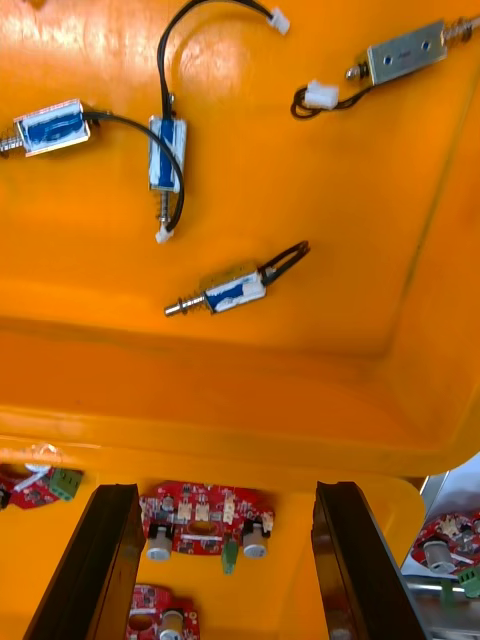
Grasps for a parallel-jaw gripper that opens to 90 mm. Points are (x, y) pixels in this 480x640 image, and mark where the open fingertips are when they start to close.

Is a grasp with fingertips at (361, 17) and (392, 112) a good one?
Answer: Yes

